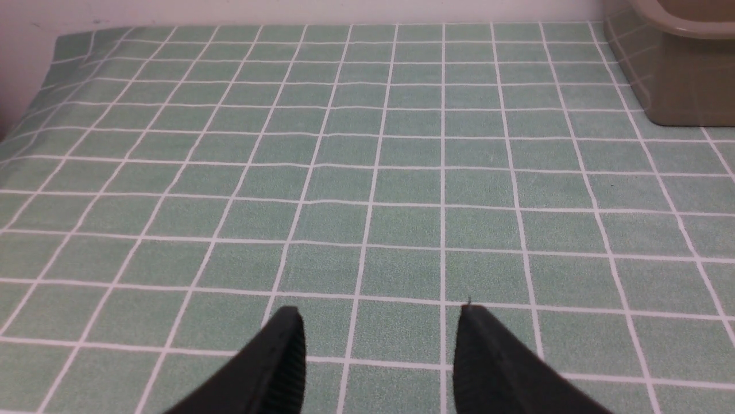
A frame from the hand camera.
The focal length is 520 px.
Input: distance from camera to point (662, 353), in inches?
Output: Depth: 10.0 inches.
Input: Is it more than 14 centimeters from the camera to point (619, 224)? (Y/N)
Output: Y.
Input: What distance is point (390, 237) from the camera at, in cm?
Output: Maybe 31.8 centimeters.
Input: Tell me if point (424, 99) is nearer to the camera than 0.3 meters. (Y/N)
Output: N.
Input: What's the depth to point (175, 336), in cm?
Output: It's 27.3 centimeters away.
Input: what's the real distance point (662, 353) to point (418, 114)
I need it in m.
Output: It's about 0.242 meters.
